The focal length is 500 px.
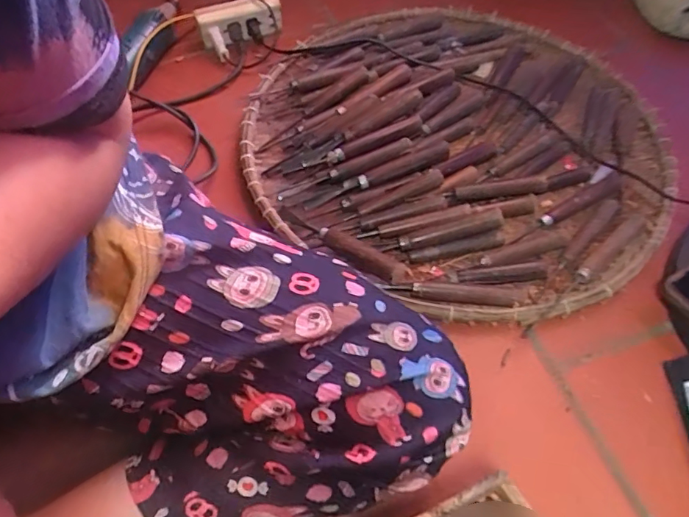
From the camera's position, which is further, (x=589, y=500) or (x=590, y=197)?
(x=590, y=197)

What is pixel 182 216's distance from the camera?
0.369m

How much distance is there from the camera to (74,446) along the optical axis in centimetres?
38.0

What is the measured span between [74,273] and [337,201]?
1.080 ft

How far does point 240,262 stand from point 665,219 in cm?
45.8

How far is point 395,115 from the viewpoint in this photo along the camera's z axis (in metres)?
0.613

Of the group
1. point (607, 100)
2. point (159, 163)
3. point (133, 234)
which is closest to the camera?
point (133, 234)

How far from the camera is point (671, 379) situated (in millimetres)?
460

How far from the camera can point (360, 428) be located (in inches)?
13.20

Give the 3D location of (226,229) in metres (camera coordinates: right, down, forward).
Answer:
(-0.088, -0.022, 0.376)

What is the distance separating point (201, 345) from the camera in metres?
0.340

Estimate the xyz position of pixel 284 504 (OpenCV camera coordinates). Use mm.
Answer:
(-43, 175, 351)

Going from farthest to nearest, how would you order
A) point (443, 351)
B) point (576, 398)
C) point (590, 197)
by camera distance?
point (590, 197) > point (576, 398) > point (443, 351)

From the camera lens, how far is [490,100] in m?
0.656

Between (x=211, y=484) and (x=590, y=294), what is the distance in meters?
0.390

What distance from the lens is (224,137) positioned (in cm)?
68.4

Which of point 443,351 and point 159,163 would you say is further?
point 159,163

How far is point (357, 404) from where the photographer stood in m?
0.333

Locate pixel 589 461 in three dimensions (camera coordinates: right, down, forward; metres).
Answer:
(0.218, 0.181, 0.436)

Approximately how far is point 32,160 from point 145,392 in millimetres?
176

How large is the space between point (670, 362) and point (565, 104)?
350 mm

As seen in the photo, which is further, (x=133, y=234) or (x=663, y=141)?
(x=663, y=141)

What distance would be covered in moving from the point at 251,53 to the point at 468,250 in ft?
1.485
